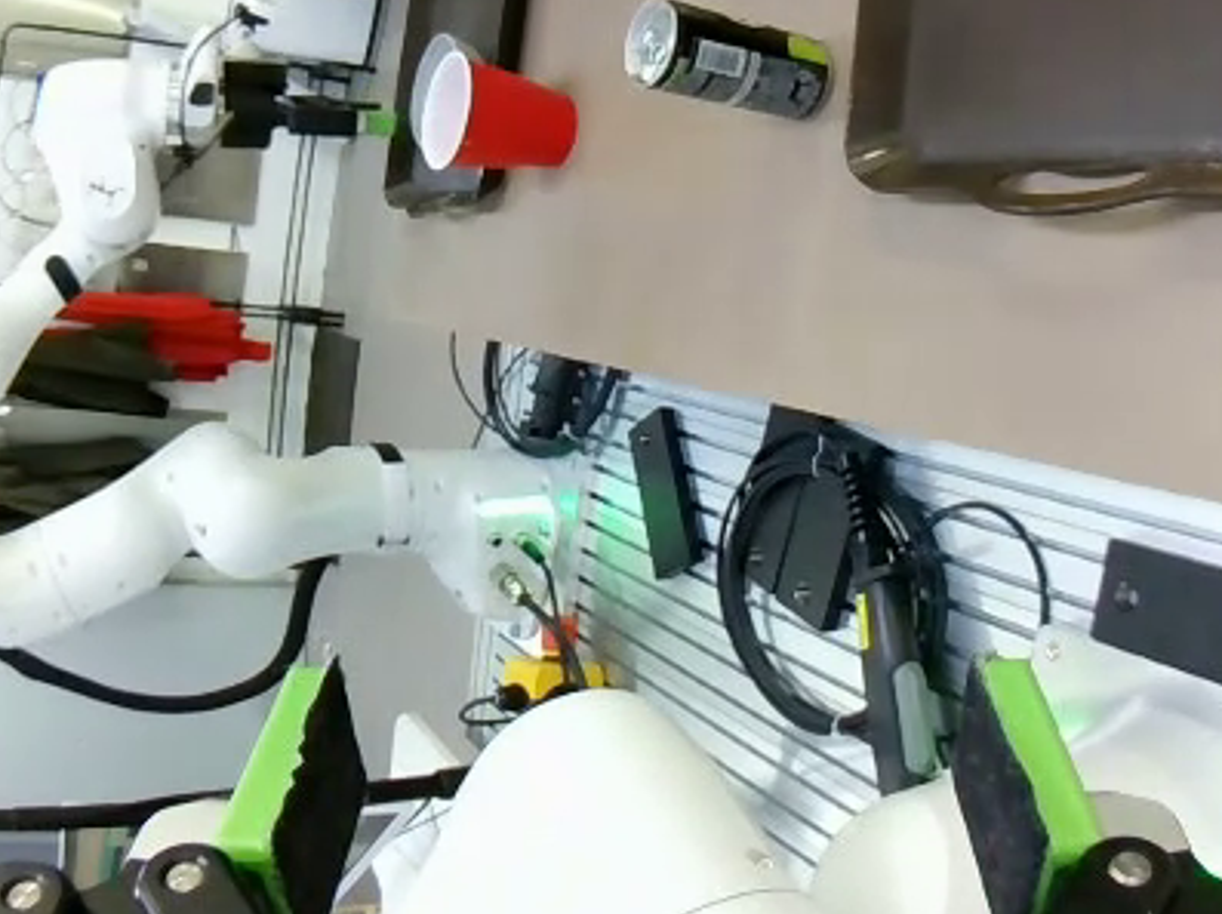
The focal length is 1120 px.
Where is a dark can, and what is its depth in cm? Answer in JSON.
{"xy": [684, 50], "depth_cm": 58.7}
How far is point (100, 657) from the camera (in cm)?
418.6
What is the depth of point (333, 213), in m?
4.496
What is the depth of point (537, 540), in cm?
115.2
